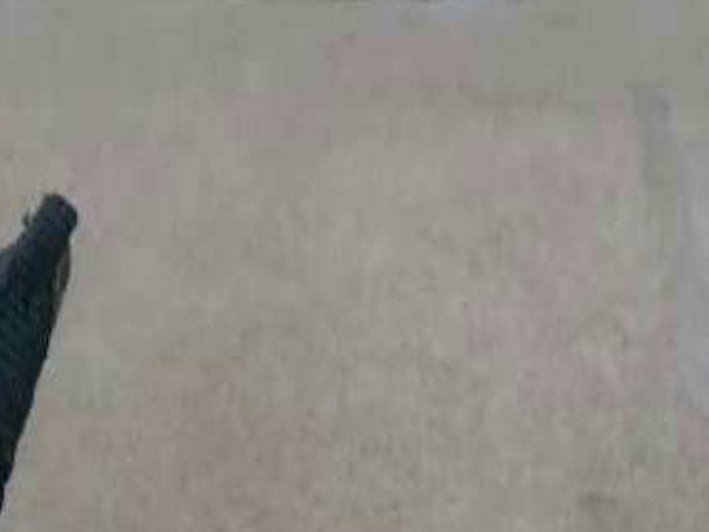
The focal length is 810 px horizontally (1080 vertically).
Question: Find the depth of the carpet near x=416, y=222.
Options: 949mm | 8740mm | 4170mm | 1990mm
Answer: 949mm

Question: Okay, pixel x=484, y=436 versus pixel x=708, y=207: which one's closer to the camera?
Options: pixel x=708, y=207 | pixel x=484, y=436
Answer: pixel x=484, y=436

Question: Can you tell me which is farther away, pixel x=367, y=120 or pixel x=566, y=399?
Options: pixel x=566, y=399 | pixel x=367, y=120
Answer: pixel x=367, y=120

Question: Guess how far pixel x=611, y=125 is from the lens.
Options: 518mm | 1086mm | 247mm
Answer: 1086mm

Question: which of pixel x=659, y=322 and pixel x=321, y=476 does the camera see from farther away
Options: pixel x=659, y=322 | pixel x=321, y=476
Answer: pixel x=659, y=322

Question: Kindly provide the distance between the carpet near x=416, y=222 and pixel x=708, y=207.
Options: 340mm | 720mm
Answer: 340mm

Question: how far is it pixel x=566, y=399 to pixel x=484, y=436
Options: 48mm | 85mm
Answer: 85mm

